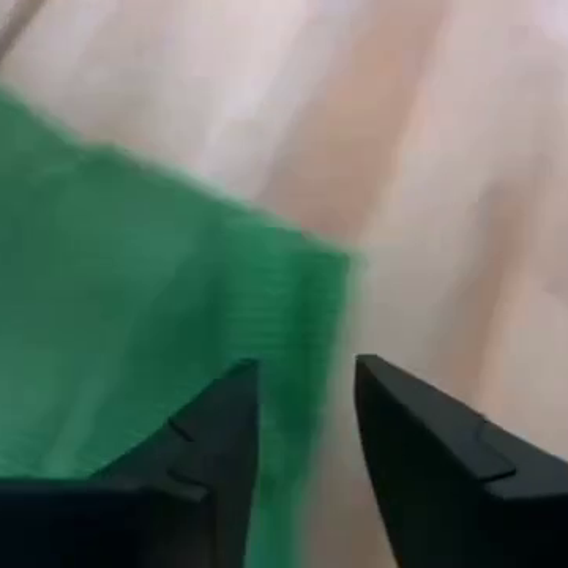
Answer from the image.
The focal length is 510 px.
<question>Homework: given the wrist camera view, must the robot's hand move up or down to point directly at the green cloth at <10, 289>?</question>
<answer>up</answer>
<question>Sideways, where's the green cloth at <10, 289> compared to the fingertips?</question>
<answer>0.067 m left</answer>
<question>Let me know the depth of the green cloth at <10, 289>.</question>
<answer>0.119 m</answer>
